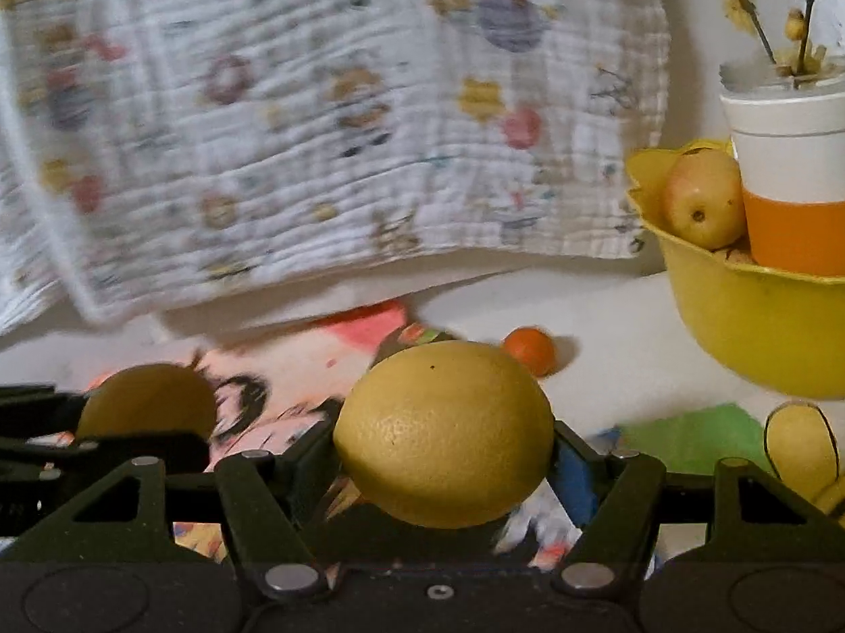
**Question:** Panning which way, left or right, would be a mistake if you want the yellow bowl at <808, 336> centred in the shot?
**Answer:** left

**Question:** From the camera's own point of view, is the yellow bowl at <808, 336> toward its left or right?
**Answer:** right

